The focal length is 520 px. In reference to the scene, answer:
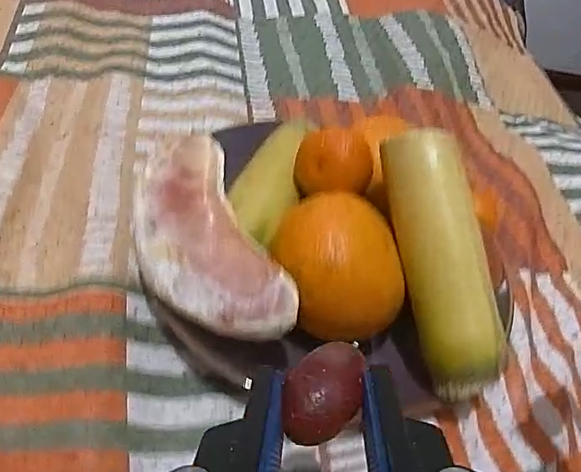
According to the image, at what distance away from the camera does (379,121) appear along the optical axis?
272 mm

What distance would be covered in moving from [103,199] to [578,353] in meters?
0.273

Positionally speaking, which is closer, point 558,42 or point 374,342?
point 374,342

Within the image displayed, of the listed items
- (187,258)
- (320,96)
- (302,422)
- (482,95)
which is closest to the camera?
(302,422)

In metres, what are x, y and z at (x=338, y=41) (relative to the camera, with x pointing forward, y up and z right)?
(0.430, 0.170, 0.040)

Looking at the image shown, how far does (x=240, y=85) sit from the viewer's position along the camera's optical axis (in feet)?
1.235

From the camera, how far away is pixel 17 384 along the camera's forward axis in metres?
0.186

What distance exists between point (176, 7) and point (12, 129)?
0.206 metres

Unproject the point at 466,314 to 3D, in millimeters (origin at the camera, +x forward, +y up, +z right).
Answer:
(193, -31, 69)

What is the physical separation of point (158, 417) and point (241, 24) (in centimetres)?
35.6

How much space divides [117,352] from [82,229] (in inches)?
2.86

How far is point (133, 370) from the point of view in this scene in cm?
20.2

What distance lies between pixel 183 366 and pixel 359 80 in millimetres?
281

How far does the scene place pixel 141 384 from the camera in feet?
0.654

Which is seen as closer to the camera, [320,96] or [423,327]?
[423,327]

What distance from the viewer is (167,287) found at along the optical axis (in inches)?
7.58

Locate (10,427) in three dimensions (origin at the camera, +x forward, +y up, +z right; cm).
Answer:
(17.5, -7.5, -11.3)

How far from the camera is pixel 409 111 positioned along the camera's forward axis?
0.366 metres

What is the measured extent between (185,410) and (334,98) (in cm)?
26.3

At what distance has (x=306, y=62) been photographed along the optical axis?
40.7cm

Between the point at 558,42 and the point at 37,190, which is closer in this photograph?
the point at 37,190

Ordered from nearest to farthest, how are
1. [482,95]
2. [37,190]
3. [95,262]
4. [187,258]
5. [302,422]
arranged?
[302,422] → [187,258] → [95,262] → [37,190] → [482,95]

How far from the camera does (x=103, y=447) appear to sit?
17.7 cm
